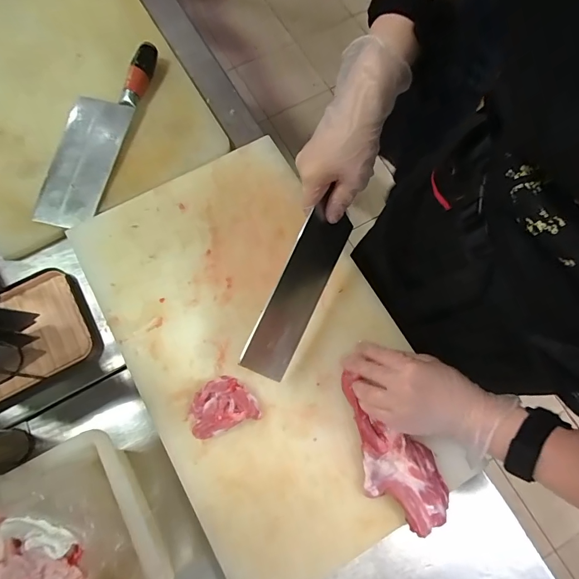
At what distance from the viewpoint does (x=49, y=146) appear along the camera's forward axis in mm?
538

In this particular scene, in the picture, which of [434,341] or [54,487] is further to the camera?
[434,341]

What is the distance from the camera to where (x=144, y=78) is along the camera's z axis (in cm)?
55.7

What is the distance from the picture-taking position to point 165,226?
1.593ft

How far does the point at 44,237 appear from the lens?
0.510 meters

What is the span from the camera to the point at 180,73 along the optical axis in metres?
0.597

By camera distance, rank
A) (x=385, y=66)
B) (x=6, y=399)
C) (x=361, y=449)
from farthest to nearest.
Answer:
(x=6, y=399) > (x=361, y=449) > (x=385, y=66)

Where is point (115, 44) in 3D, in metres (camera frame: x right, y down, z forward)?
(-0.265, -0.370, 0.598)

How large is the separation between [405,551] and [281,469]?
182 millimetres

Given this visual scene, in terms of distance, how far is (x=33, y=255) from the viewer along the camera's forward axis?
1.665 ft

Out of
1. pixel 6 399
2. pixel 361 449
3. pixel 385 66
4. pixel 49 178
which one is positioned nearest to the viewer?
pixel 385 66

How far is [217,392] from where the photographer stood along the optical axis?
40.1 cm

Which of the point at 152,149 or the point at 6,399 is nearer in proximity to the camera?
the point at 6,399

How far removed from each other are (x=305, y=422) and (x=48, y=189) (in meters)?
0.464

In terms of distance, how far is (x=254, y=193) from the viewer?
0.504 metres

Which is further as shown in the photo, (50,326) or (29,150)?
(29,150)

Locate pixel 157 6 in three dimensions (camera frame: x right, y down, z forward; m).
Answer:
(-0.215, -0.459, 0.644)

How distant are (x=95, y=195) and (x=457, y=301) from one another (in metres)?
0.480

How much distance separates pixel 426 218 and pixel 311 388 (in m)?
0.228

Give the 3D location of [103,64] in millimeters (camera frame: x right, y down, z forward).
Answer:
(-284, -341, 598)

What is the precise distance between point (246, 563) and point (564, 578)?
123.3 centimetres

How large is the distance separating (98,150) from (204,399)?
1.250 ft

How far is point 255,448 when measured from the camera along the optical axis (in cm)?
40.3
